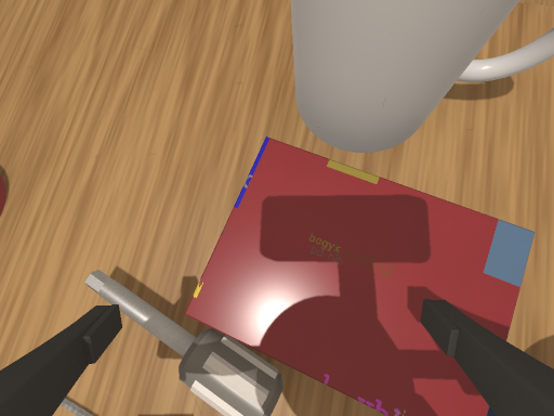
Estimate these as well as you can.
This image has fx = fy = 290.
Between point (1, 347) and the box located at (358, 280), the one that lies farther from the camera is point (1, 347).
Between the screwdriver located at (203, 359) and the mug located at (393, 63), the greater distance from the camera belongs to the screwdriver.
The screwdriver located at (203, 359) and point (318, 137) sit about 12.5 cm from each other.
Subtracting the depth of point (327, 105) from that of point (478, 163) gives 2.3 cm.
